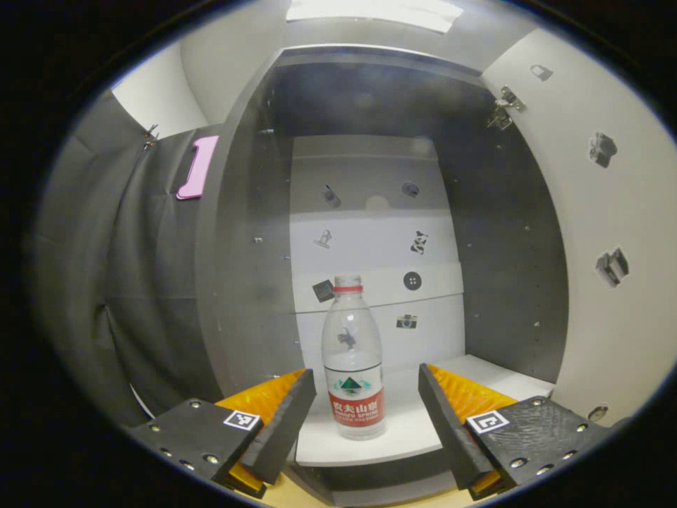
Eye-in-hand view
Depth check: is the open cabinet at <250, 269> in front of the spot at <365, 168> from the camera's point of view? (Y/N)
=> Y
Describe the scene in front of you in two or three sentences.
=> You are facing an open cabinet with grey side walls, a white back panel and a white door swung open on the right. A clear plastic bottle with a red and white label stands inside between your two gripper fingers, and small black-and-white stickers decorate the back panel and door. Dark fabric hangs on the left, next to a pink number 1 on the cabinet's side.
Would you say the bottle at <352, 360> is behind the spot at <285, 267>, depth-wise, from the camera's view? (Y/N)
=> N
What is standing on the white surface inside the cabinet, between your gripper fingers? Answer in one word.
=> Bottle
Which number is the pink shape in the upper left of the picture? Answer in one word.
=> One
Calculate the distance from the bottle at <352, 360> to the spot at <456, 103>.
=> 561 mm
